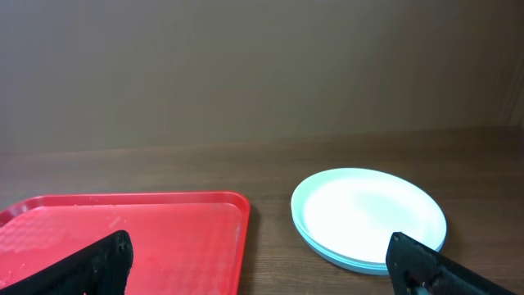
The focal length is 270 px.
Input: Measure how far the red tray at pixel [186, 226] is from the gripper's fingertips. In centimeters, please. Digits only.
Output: 31.3
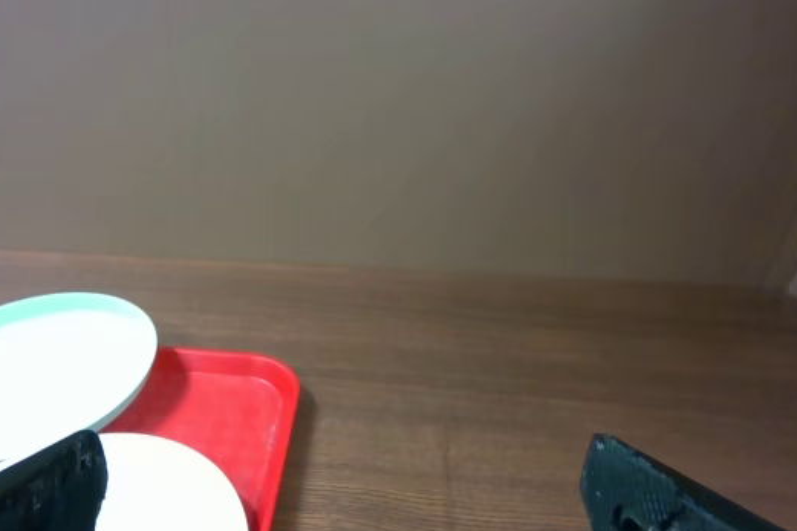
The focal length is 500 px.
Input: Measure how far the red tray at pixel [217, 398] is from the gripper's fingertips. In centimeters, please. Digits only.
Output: 31.9
